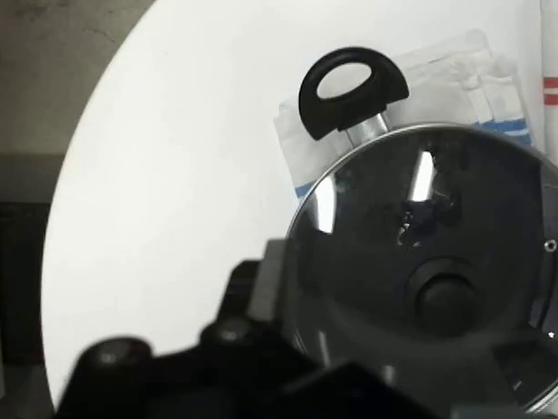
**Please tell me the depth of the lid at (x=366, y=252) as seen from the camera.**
0.564 m

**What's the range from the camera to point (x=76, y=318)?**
0.700 m

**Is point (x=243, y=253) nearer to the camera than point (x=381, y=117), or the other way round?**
point (x=381, y=117)

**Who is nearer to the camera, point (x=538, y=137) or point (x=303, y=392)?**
point (x=303, y=392)

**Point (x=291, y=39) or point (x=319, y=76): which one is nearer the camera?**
point (x=319, y=76)

